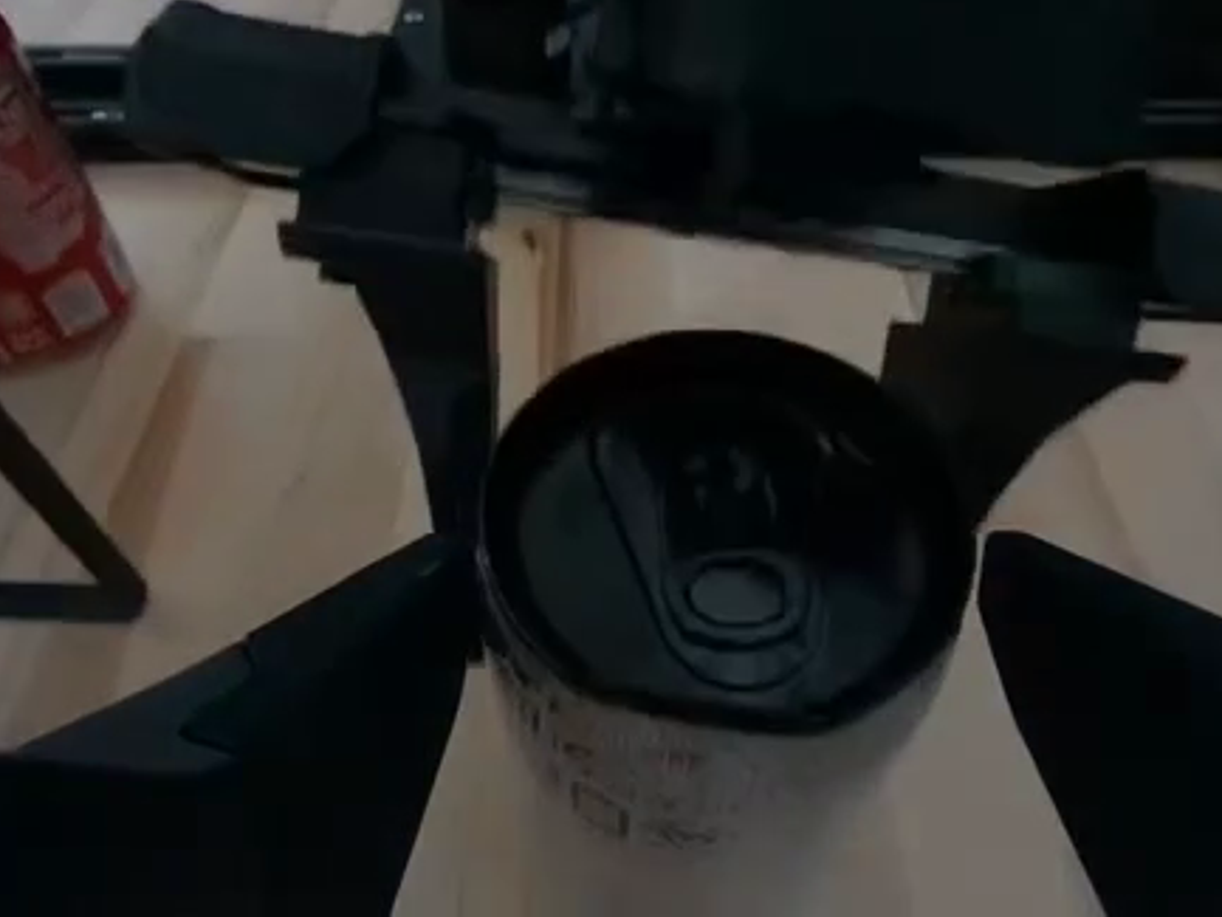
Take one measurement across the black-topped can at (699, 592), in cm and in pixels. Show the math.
Actual span: about 5.1 cm
Edge pixels: (484, 592), (969, 592)
Apparent span = 969 - 484 = 485 px
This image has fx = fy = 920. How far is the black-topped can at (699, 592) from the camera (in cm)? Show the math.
Depth = focal length * actual span / apparent span = 920 * 5.1 / 485 = 9.7 cm
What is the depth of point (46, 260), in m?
0.301
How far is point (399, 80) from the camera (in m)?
0.130
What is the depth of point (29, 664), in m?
0.251
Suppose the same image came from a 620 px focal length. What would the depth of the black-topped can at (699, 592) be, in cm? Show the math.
Depth = focal length * actual span / apparent span = 620 * 5.1 / 485 = 6.5 cm
